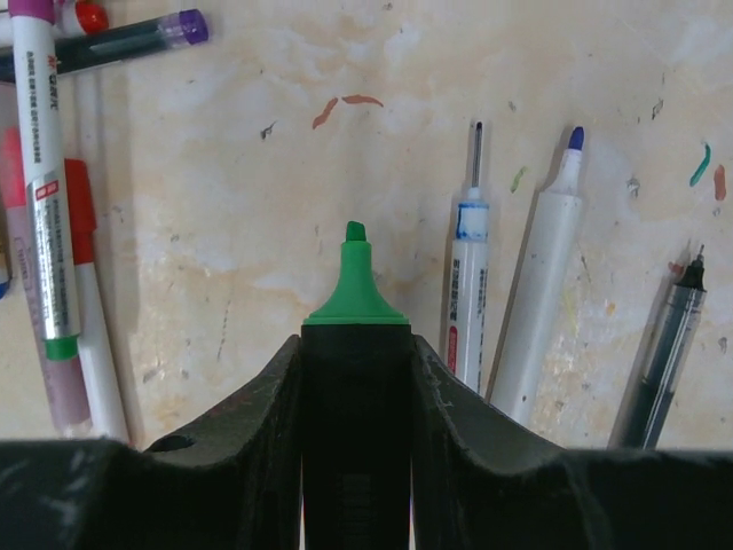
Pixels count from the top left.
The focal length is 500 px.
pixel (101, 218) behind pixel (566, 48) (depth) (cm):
2.2
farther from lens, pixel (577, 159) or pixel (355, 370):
pixel (577, 159)
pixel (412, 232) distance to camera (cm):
15.7
